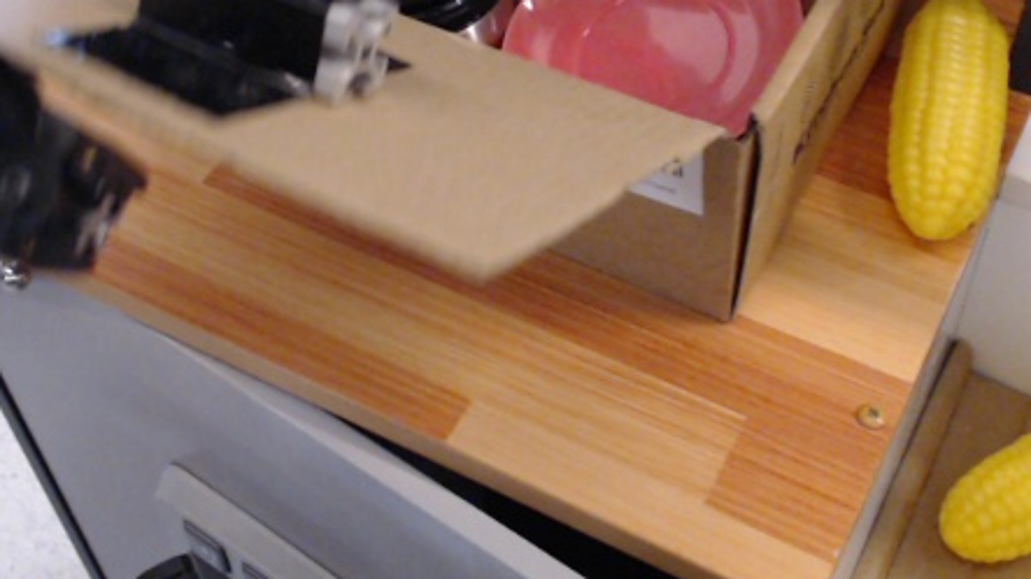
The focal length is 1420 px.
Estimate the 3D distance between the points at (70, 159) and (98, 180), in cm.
1.4
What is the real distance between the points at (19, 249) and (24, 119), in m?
0.026
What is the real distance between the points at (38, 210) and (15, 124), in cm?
1.7
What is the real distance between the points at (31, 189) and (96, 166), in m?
0.031
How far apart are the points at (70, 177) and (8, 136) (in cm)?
2.3
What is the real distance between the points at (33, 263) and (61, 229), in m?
0.017
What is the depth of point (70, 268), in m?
0.303
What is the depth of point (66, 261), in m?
0.295
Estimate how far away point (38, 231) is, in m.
0.278
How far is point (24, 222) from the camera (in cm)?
27.2
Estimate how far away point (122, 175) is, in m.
0.297
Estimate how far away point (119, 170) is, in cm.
29.5
